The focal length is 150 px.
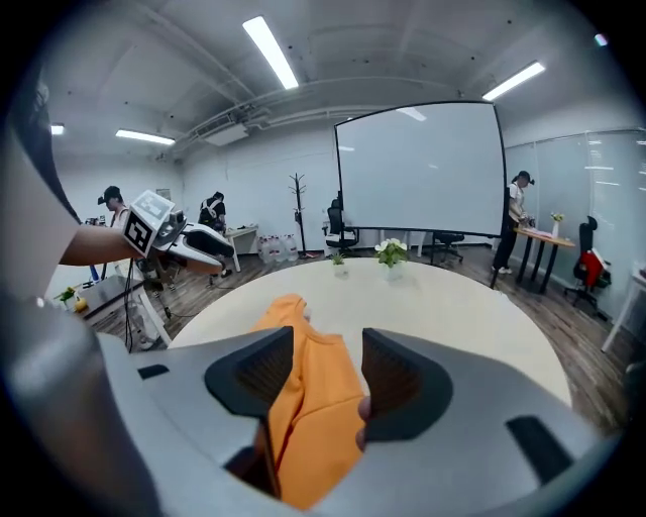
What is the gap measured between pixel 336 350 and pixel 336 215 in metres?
2.70

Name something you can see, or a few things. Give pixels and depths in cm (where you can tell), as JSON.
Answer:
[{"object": "whiteboard", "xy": [420, 167], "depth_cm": 84.4}, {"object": "orange cloth", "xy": [312, 404]}]

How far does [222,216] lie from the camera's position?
2.36 meters

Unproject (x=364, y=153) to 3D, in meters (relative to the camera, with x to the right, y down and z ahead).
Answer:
(0.279, -0.773, 1.013)

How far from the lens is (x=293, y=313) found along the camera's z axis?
0.34 meters

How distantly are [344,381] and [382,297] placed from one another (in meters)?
0.29

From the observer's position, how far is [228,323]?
36.4 cm

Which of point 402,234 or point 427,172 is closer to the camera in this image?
point 427,172

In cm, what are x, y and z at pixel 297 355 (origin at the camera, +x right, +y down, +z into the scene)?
(-5.5, 17.9, 24.0)

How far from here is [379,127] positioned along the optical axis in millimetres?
880

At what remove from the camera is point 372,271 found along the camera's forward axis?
0.63 metres

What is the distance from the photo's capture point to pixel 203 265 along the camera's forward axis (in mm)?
214

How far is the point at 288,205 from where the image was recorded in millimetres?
3135

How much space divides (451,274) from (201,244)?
2.638 feet

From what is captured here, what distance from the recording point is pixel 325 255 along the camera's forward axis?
3.21 metres

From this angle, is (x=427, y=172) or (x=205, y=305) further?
(x=205, y=305)

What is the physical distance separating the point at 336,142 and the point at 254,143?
3.02m

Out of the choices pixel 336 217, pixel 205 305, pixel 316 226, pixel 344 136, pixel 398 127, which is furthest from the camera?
pixel 316 226
